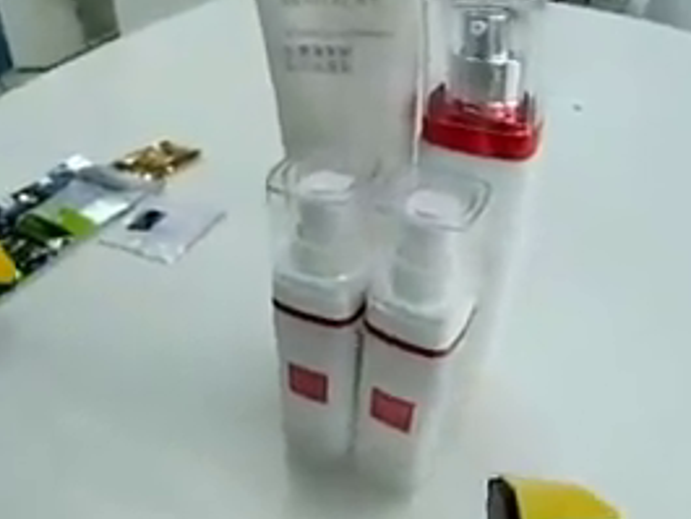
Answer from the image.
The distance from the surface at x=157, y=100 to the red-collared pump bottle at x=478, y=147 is 47.9 cm.
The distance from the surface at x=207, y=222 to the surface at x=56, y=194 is 14.3 cm.
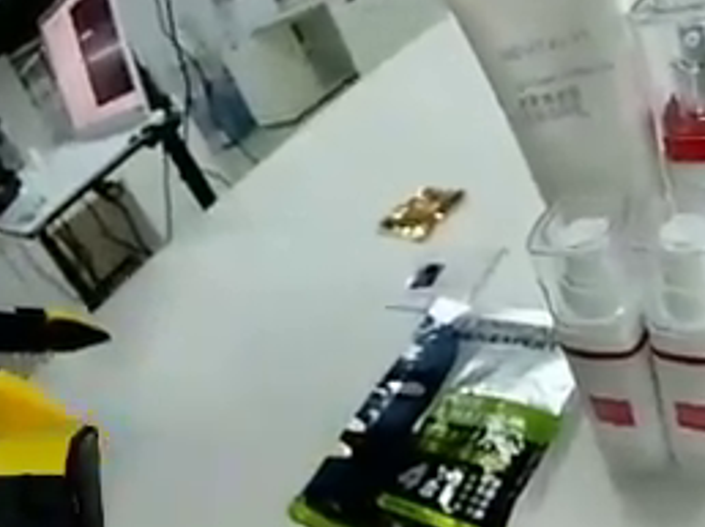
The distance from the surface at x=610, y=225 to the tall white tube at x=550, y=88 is 5.4 cm.
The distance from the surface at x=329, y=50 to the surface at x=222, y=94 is 80.0 cm.
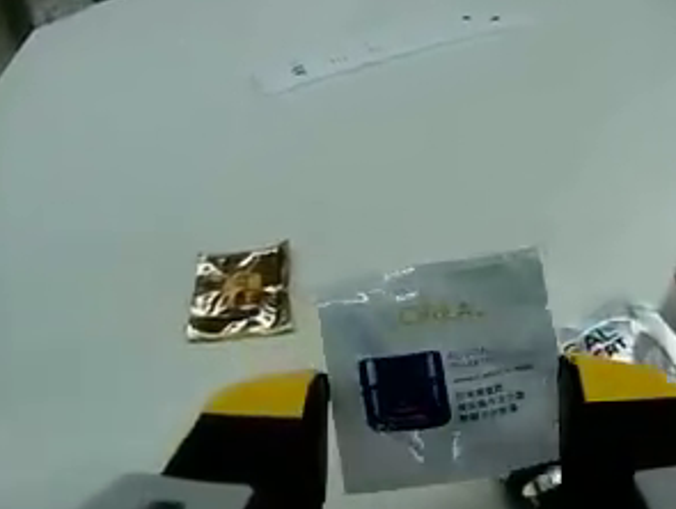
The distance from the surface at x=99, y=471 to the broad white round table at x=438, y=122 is 34.3 cm.
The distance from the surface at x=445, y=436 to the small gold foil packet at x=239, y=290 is 20.0 cm.
